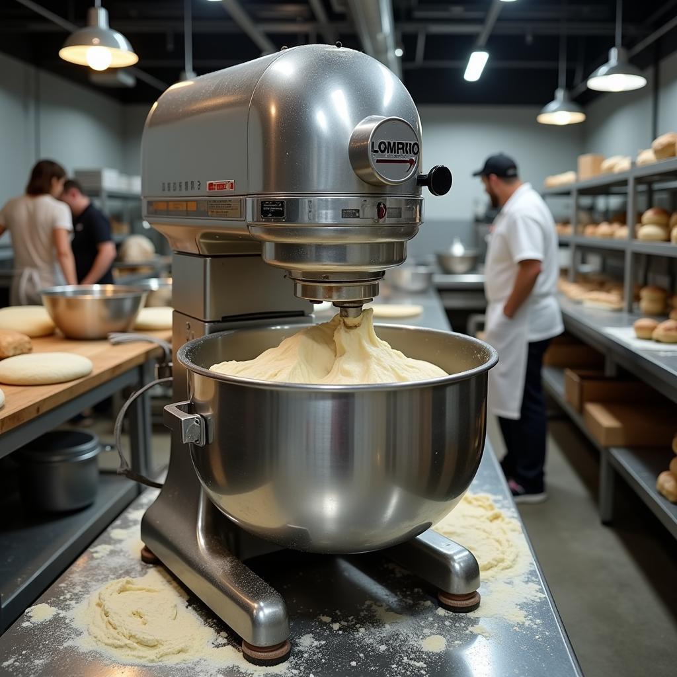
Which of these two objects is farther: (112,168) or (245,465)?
(112,168)

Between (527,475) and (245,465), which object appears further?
(527,475)

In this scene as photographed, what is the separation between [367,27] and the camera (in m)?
4.09

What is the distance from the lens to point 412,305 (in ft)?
12.9

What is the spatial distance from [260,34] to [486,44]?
2230 mm

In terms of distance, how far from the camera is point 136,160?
7973mm

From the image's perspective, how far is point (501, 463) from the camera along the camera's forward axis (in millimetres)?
3709

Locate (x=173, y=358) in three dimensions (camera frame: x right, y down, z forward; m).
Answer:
(-0.28, 0.03, 1.28)

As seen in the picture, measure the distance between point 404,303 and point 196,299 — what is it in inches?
123

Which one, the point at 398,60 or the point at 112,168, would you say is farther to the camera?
the point at 112,168

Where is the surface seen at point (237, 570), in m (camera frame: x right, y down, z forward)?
(-0.13, 0.30, 0.98)

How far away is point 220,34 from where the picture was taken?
22.2ft

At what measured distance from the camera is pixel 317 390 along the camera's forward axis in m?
0.81

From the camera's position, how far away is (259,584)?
938mm

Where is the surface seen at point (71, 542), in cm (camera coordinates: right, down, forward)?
(-75, 57, 210)

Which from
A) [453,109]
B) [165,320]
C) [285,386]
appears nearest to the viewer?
[285,386]

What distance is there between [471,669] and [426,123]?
716 cm

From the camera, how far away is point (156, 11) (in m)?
5.73

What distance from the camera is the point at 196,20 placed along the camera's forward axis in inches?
235

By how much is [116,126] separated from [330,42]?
122 inches

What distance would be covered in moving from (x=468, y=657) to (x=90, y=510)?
1790mm

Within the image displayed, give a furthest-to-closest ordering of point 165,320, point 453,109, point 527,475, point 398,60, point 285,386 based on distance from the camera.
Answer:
point 453,109
point 398,60
point 527,475
point 165,320
point 285,386

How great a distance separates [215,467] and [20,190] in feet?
18.8
